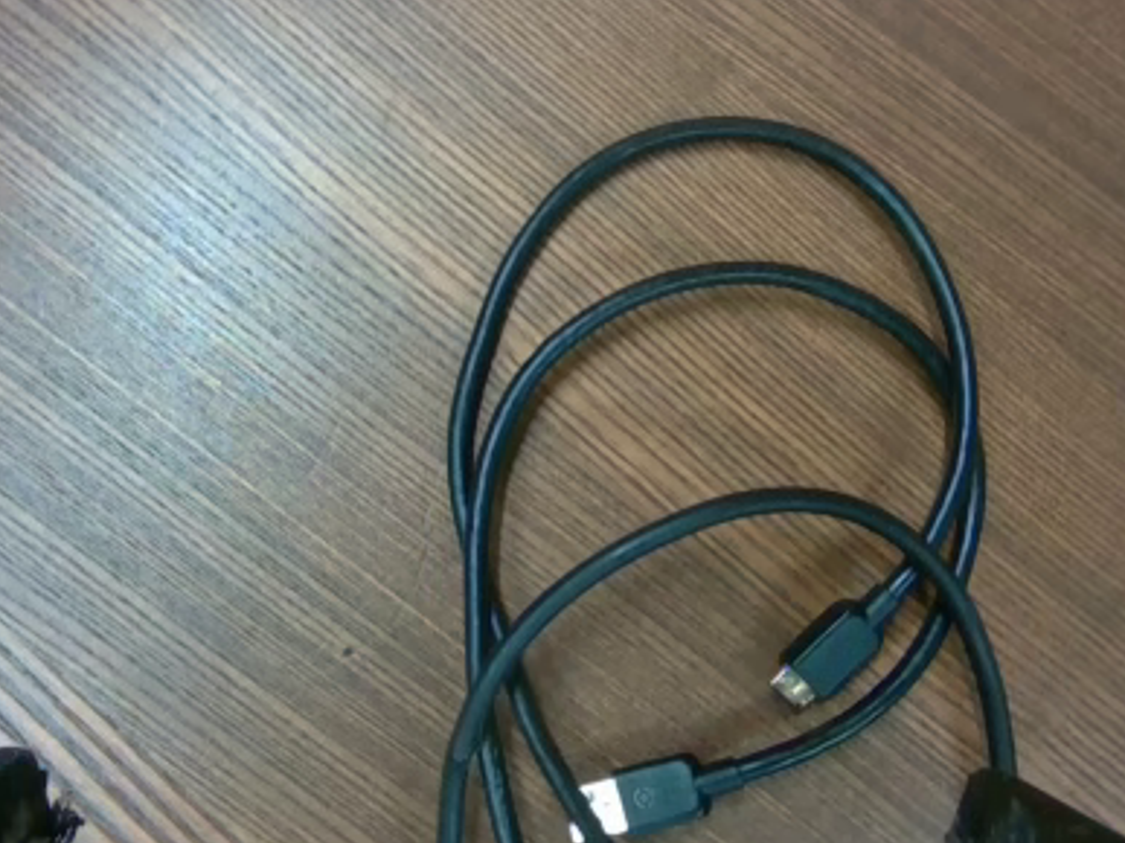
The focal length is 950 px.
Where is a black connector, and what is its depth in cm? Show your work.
Position in the image: (832, 649)
Opposite edges: (785, 698), (867, 616)
Apparent size = √((867 − 785)² + (698 − 616)²) = 116 px
True size ≈ 2.7 cm
Distance = focal length × true size / apparent size = 950 × 2.7 / 116 = 22.1 cm
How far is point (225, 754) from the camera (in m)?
0.22
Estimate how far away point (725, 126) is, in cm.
23.6
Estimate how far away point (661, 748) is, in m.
0.22
